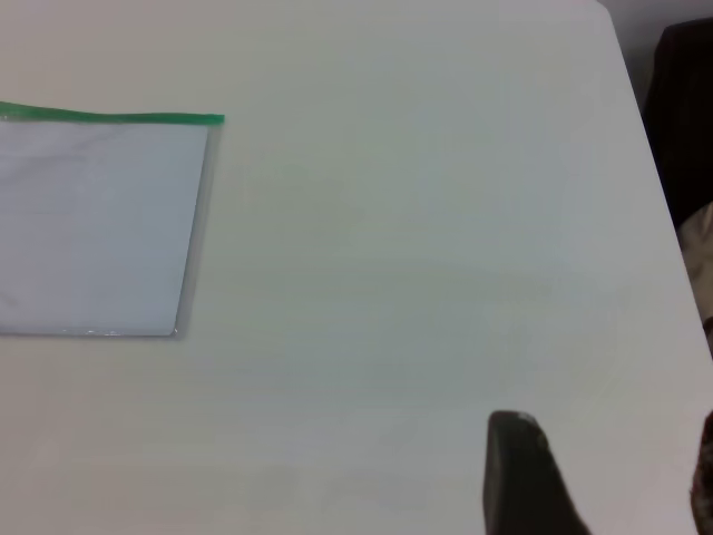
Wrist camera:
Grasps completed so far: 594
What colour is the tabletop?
The tabletop is a pale, greyish white.

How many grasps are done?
594 grasps

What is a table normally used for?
Putting things on

How far back from the lens is pixel column 120, row 122? Report lengths in millimeters. Format: JSON
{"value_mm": 640}

Range to the point at column 101, row 223? Report lengths in millimeters. Format: JSON
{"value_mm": 577}

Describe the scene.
A pale, smooth tabletop fills most of the view, with a flat, light grey rectangular item edged in green at the left. Dark gripper fingers reach in from the lower right. Something dark and something beige are partly visible past the table's right edge.

